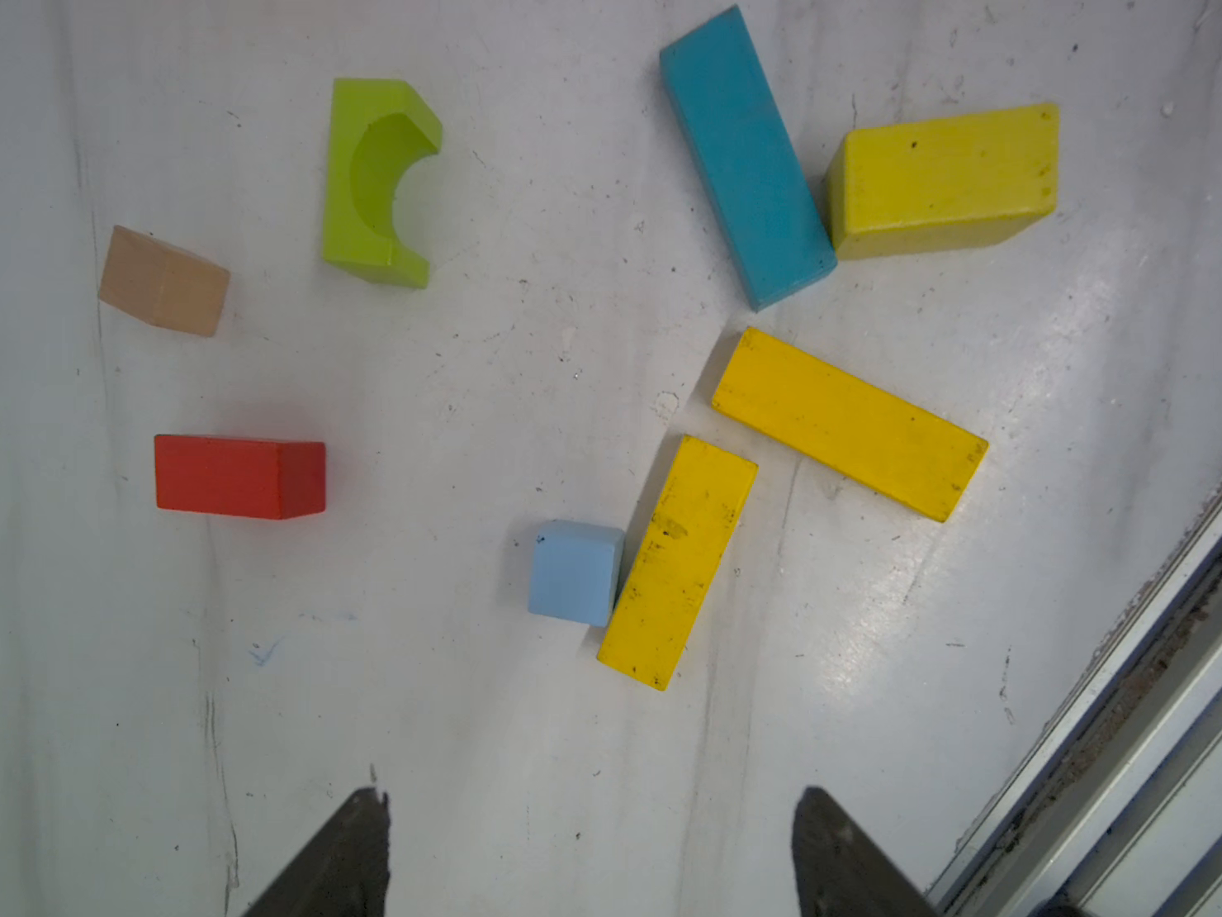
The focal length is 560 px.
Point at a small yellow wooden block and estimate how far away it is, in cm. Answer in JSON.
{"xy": [689, 528], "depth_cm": 20.8}
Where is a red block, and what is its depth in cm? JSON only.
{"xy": [232, 477], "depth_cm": 22.2}
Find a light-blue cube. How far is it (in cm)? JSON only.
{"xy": [574, 548], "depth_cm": 20.0}
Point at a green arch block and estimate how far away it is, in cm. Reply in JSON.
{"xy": [386, 132], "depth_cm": 20.5}
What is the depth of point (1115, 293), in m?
0.19
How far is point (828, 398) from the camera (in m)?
0.19
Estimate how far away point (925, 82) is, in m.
0.19
